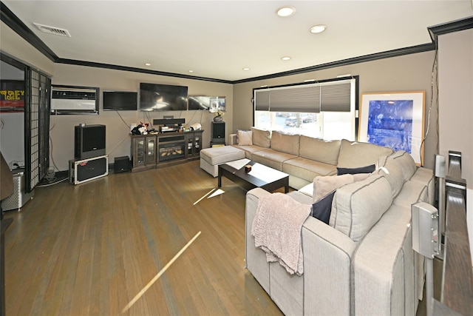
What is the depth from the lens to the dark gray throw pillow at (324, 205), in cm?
145.4
